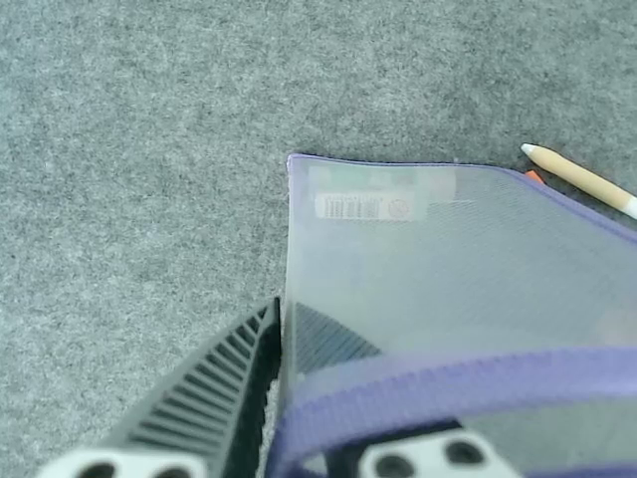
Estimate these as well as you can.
Need depth of the pale stick at pixel (x=582, y=180) from the camera. [inches] It's about 10.5 inches away.
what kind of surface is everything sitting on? It's a mottled grey surface that looks like felt or carpet.
Work out how far the spot at (x=258, y=390) is from the camera's viewpoint. [inches] I'd estimate 4.0 inches.
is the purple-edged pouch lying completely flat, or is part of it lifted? Part of it is lifted, with its near edge raised up at the gripper.
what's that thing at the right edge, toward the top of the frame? It's a pale, pencil-like stick with a light tapered tip.
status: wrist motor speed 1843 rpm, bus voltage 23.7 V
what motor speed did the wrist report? The wrist motor speed was 1843 rpm.
